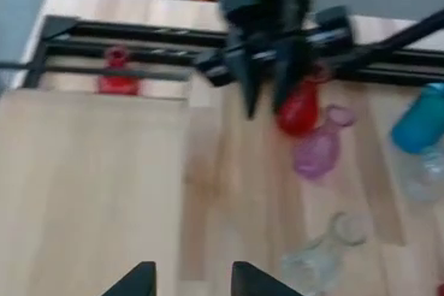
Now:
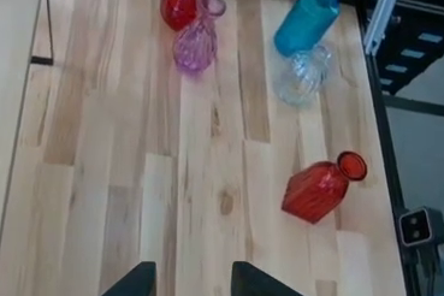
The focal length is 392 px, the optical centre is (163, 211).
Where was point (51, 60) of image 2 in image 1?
hidden
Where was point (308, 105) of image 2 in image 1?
[443, 201]
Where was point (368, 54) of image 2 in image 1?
out of view
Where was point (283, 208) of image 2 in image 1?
out of view
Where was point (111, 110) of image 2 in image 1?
[236, 220]
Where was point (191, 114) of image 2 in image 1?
[318, 220]
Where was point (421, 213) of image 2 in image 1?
out of view
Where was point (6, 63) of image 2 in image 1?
[160, 198]
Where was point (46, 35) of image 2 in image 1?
hidden
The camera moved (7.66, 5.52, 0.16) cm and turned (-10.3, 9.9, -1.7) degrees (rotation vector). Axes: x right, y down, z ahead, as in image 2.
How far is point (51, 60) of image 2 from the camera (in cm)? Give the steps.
Match in image 1: hidden, so can't triangulate
Depth ~ 52.9 cm
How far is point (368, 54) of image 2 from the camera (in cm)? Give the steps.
Match in image 1: out of view, so can't triangulate
Depth ~ 66.1 cm
